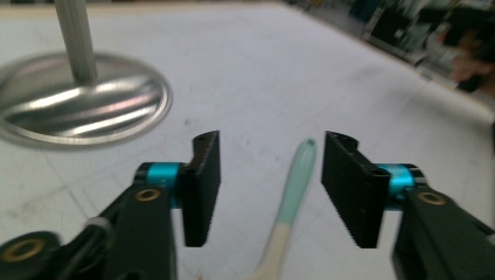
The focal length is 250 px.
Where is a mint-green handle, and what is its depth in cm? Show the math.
Position in the image: (305, 156)
Opposite edges: (288, 178), (306, 184)
Apparent size = sqrt((306 - 288)^2 + (184 - 178)^2) = 19 px
True size: about 1.7 cm
Distance = focal length * true size / apparent size = 250 * 1.7 / 19 = 22.4 cm
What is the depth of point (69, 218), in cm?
14.7
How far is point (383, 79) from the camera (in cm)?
45.5
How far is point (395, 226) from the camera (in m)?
0.207
